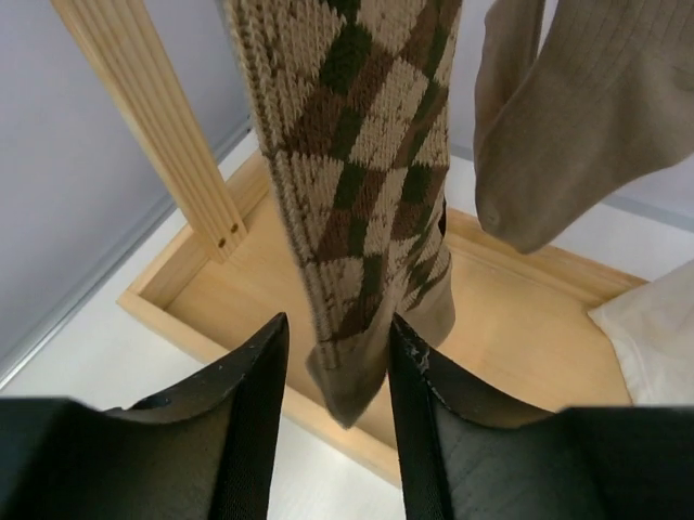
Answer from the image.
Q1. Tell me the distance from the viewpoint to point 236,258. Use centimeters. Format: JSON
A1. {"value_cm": 45.6}

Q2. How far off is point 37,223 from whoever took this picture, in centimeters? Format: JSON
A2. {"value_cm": 44.3}

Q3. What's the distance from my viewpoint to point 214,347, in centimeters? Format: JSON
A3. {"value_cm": 35.1}

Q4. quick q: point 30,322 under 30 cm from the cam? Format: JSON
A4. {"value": false}

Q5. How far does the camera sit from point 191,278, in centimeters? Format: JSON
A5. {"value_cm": 44.3}

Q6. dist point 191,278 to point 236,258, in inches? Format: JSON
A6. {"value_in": 2.0}

